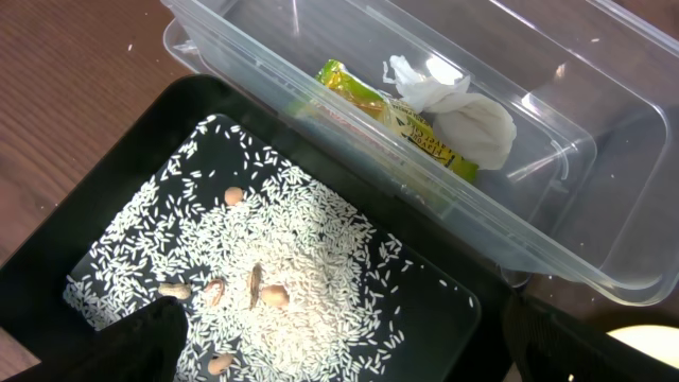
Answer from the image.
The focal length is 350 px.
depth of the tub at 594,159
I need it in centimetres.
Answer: approx. 25.8 cm
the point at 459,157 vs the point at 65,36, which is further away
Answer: the point at 65,36
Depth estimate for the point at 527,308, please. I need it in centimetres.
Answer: approx. 8.1 cm
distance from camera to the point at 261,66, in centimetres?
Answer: approx. 17.8 cm
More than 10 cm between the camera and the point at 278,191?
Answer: yes
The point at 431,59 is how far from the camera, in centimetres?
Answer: approx. 27.9 cm
